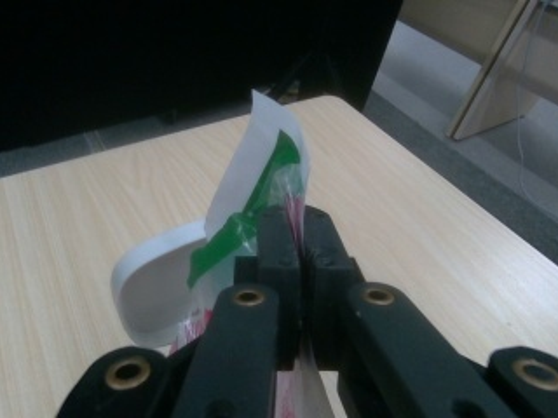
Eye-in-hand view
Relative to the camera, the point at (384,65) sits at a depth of 83.3 inches.
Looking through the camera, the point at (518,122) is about 73.4 inches away.
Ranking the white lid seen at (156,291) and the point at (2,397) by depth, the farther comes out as the point at (2,397).
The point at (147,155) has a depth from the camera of 18.2 inches.
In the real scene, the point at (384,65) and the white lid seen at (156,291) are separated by 86.8 inches, point to point.
